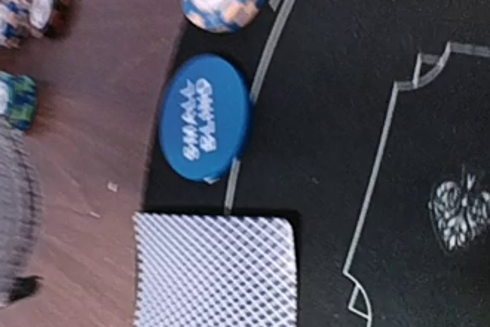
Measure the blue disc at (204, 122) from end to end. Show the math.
Real span ≈ 4.9 cm
Edge pixels: (194, 180), (216, 56)
Span in pixels = √((216 − 194)² + (180 − 56)²) = 126 px
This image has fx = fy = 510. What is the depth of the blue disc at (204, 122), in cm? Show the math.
Depth = focal length × real span / span in pixels = 510 × 4.9 / 126 = 19.8 cm
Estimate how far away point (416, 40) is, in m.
0.134
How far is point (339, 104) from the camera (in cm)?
15.3
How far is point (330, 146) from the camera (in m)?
0.154
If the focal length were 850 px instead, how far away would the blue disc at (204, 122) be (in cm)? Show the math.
Depth = focal length × real span / span in pixels = 850 × 4.9 / 126 = 33.1 cm
